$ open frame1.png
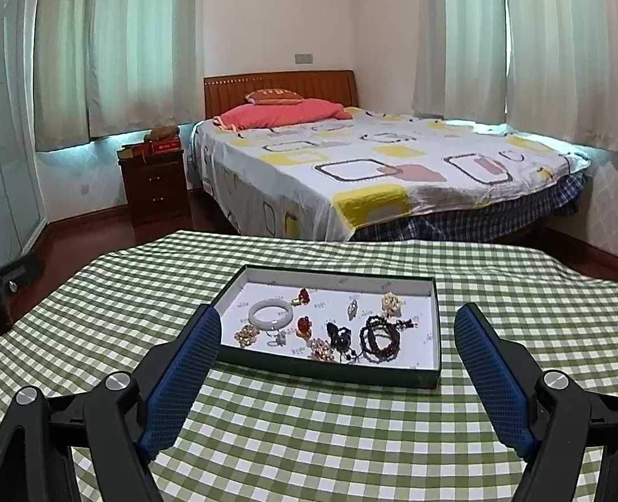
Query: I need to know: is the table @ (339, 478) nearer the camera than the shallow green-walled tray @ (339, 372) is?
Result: yes
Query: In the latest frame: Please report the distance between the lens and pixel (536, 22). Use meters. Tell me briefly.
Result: Around 1.251 m.
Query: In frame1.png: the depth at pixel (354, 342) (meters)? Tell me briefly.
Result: Close to 0.478 m.
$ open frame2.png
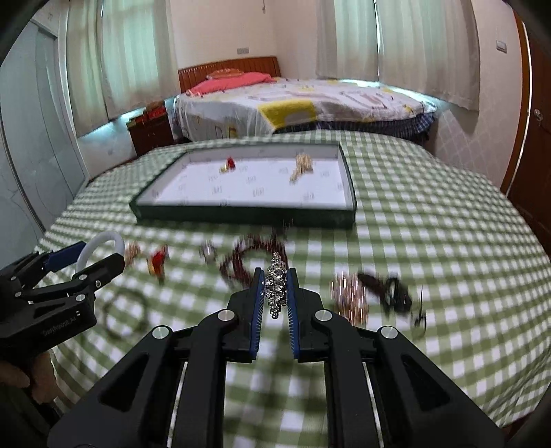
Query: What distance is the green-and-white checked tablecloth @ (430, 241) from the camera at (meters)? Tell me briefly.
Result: 0.214 m or so.
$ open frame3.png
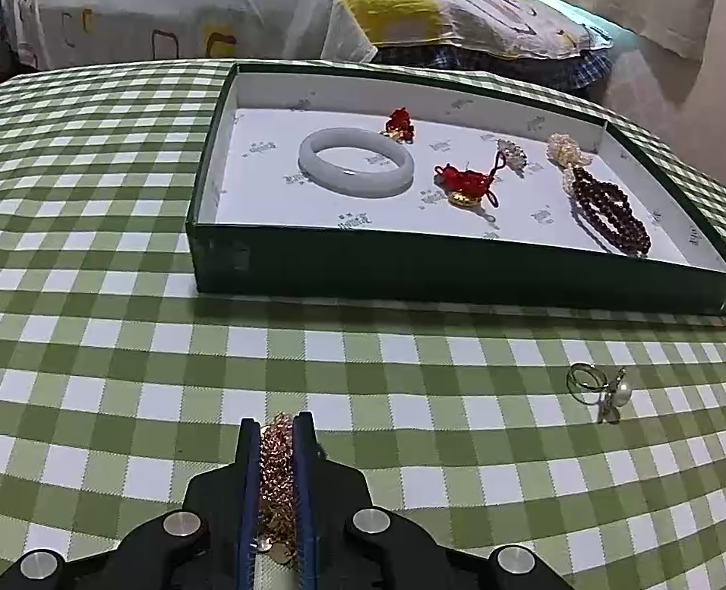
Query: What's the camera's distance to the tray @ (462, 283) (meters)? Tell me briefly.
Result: The camera is 0.195 m from the tray @ (462, 283).
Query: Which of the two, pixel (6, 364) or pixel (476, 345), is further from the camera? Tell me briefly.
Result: Pixel (476, 345).
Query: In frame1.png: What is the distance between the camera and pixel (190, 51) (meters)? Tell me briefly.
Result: I'd estimate 2.187 m.
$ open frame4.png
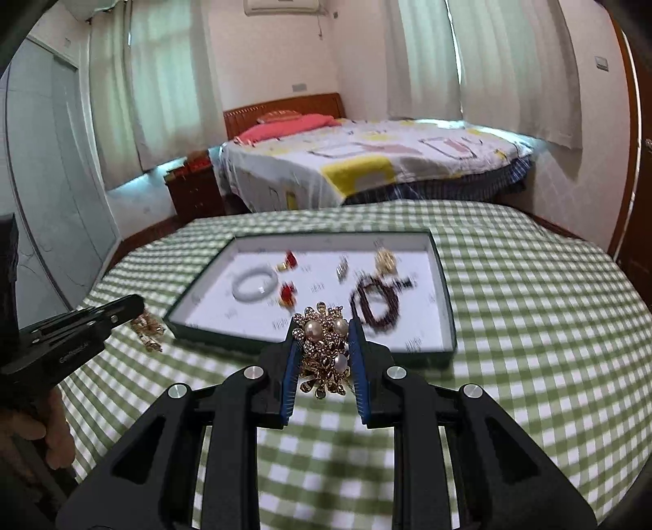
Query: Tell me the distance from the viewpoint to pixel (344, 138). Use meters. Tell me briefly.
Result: It's 1.110 m away.
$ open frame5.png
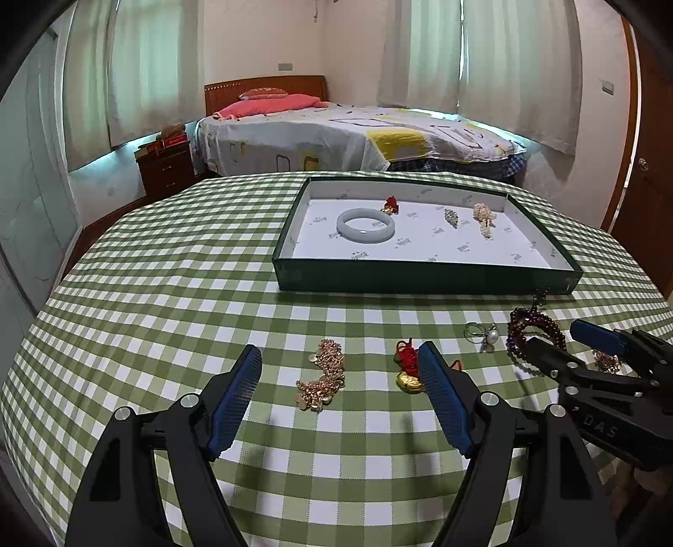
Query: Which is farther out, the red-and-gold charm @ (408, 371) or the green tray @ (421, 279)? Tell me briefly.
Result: The green tray.
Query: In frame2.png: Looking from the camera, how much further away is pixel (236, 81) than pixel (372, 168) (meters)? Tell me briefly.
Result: My estimate is 1.473 m.
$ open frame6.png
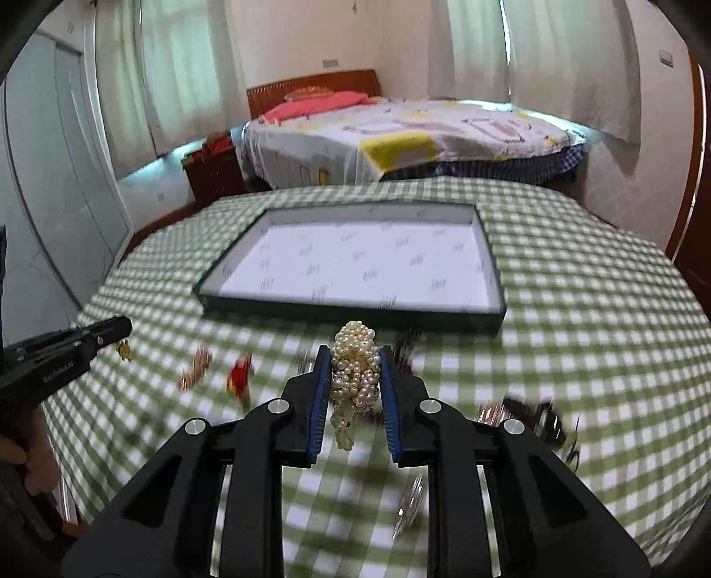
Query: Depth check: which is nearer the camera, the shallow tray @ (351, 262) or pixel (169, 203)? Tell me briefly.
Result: The shallow tray @ (351, 262), by the look of it.
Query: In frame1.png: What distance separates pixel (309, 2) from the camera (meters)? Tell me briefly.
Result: I'd say 2.535 m.
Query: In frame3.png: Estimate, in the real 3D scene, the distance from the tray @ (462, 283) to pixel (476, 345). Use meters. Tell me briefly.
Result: They're about 0.026 m apart.
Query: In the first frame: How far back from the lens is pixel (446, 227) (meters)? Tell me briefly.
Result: The depth is 0.992 m.
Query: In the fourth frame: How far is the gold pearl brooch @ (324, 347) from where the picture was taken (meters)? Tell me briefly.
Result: Estimated at 0.115 m.
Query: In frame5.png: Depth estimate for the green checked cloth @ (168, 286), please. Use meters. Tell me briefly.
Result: Looks like 0.226 m.
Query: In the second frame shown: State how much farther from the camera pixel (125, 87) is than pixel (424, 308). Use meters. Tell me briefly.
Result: It's 1.378 m deeper.
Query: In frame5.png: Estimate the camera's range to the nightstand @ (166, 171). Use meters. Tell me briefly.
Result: 1.542 m.
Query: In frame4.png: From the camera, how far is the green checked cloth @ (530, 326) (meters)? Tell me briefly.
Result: The depth is 0.211 m.
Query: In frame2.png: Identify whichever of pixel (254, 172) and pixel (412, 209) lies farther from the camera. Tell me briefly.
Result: Pixel (254, 172), it's more distant.
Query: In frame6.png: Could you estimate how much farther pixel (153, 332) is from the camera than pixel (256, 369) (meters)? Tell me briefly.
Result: By about 0.055 m.
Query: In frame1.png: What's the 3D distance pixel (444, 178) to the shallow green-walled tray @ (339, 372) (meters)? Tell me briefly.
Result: Best guess: 0.813 m.
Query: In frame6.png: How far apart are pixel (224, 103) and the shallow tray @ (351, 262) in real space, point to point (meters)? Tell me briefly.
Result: Estimated: 2.414 m.
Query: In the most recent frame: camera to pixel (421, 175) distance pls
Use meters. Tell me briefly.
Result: It's about 0.677 m away.
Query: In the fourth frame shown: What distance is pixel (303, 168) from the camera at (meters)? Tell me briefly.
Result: 0.671 m or so.
